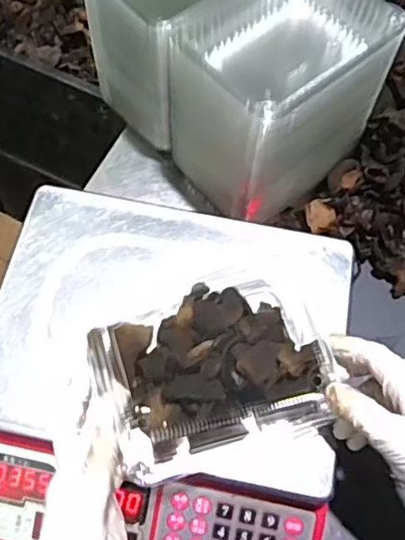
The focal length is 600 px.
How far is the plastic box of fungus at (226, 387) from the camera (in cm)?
45.3
